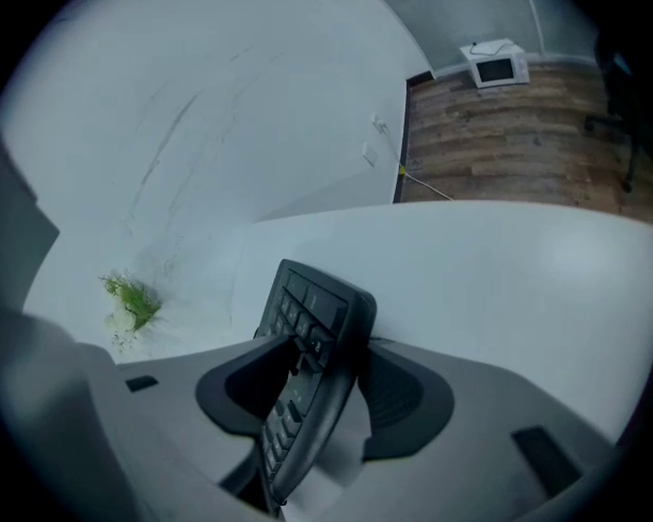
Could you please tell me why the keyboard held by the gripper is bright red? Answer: The keyboard isn't red; it is black.
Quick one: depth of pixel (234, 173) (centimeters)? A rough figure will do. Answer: around 39 cm
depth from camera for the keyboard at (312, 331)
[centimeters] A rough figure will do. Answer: around 10 cm
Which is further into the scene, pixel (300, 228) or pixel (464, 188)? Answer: pixel (464, 188)
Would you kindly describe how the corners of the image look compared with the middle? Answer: The corners are dark, while the middle is much brighter.
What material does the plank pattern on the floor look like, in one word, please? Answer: Wood
